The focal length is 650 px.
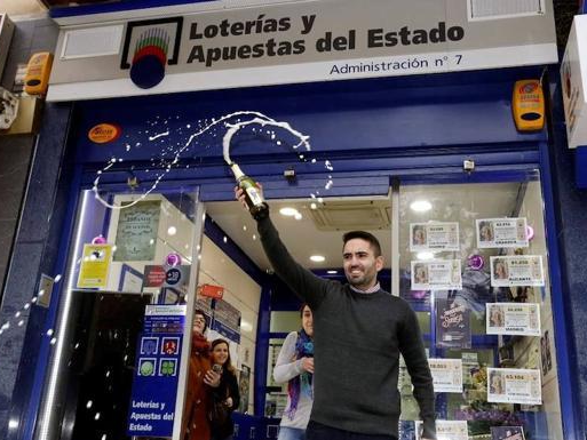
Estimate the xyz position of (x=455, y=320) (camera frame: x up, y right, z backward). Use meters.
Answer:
(-0.56, 0.90, -3.58)

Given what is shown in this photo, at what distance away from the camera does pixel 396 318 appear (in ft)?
7.79

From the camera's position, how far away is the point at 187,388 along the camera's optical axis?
156 inches

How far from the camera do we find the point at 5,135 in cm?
438

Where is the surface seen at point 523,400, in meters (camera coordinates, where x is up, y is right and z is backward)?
(-0.94, 1.19, -3.32)

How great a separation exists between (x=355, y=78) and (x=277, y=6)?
805 millimetres

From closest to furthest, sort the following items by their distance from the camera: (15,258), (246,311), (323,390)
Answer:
(323,390), (15,258), (246,311)

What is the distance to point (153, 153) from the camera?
13.8 feet

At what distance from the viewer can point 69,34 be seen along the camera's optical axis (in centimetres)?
452

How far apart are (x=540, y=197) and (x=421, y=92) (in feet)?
3.08

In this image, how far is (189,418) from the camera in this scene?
4279mm

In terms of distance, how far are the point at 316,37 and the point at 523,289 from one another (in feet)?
6.39

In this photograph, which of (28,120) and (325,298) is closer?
(325,298)

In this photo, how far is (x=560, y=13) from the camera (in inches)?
151

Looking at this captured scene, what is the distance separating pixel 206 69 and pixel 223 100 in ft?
0.73

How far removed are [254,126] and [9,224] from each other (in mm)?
1680

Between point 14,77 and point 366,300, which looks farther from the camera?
point 14,77

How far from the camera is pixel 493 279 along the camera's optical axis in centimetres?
357

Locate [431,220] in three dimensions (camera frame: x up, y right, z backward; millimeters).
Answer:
(0, 811, -3769)

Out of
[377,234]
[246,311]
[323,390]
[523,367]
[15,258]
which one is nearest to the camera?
[323,390]

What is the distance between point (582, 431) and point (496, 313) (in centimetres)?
73

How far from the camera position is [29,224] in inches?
162
